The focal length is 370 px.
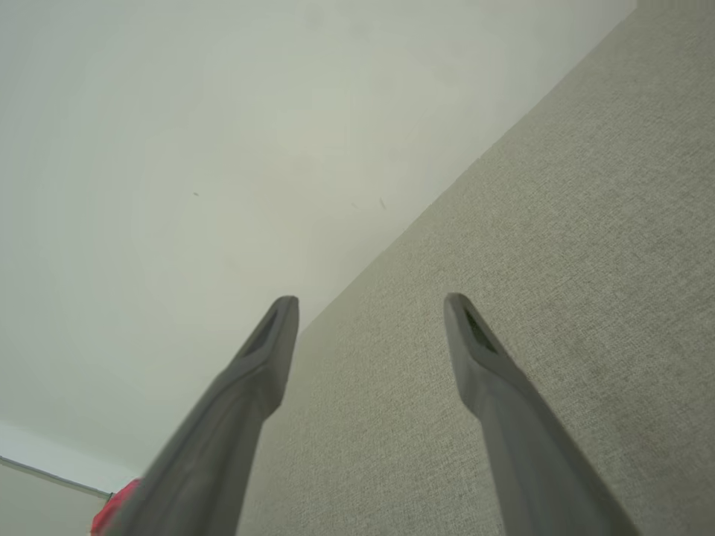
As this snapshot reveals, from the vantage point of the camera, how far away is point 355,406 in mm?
296

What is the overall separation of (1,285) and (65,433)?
49.7 cm

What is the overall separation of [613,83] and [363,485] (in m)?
0.355

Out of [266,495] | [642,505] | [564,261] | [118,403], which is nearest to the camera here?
[642,505]

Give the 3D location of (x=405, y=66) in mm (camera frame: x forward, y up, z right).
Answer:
(506, 271, 66)

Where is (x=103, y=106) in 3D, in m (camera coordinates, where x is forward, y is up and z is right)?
(0.569, 0.237, -0.370)

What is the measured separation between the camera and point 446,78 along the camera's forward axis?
50.7cm

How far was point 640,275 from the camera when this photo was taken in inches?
6.61

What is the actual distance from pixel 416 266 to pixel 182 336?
0.628 m

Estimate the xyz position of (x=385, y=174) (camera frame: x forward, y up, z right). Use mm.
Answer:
(582, 146, 45)

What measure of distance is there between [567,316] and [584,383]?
0.039 m

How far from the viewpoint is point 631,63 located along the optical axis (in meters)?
0.273

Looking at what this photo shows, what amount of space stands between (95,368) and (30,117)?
0.554 meters

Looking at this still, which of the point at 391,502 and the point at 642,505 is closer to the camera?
the point at 642,505

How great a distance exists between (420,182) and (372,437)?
42.4 centimetres

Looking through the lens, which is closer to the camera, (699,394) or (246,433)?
(246,433)

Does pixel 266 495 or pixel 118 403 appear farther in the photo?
pixel 118 403

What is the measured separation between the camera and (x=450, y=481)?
0.189m

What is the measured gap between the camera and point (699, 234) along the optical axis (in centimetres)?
15.5

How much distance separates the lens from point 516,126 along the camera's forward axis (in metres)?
0.381

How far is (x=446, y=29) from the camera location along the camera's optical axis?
0.480 metres

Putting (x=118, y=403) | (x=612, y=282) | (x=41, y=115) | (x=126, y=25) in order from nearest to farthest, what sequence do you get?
(x=612, y=282), (x=126, y=25), (x=41, y=115), (x=118, y=403)

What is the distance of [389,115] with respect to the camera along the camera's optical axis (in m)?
0.539
